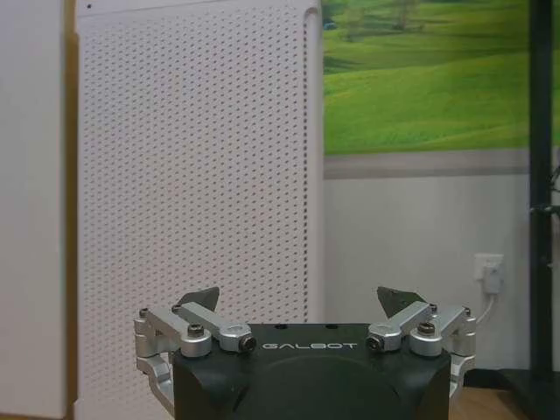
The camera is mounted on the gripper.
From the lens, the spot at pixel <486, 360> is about 110.0 cm away.
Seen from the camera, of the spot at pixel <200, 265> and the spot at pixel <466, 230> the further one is the spot at pixel <466, 230>.
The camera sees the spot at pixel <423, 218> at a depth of 113.4 cm.
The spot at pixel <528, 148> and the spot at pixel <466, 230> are 31.6 cm apart.
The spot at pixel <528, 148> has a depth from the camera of 107.5 cm.
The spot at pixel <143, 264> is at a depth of 74.4 cm.
